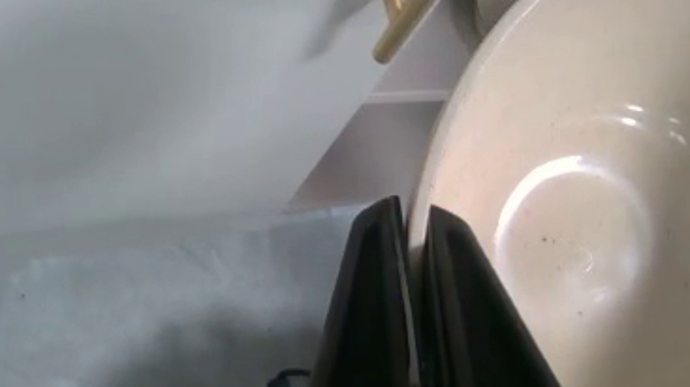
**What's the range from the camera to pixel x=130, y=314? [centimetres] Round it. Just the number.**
77

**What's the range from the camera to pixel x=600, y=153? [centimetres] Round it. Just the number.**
18

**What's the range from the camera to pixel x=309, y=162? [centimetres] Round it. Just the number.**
57

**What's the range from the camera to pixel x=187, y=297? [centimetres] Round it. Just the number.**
80

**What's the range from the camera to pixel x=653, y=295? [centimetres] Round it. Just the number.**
18

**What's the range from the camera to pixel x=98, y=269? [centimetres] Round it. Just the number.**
77

